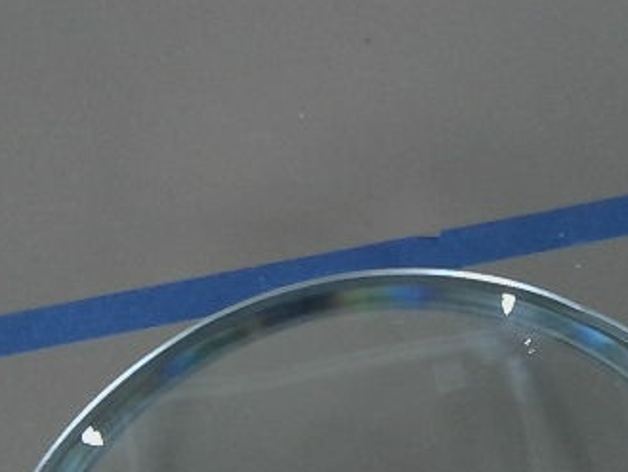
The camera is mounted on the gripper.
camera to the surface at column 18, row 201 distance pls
About 227 mm.

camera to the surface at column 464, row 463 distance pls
About 216 mm.

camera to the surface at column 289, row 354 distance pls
About 220 mm.

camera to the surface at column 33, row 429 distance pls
About 222 mm.

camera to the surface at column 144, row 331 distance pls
About 224 mm.

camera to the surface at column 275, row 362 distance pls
About 220 mm.

